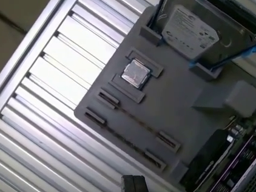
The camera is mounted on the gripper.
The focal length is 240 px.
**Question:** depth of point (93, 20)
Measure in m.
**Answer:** 0.378

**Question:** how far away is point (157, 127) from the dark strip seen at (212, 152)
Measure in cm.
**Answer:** 9.2

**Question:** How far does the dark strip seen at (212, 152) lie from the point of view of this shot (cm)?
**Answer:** 30.4

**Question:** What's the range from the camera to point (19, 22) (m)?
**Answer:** 1.137

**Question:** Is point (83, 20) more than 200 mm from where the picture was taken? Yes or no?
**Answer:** yes

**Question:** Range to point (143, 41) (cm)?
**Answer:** 37.1

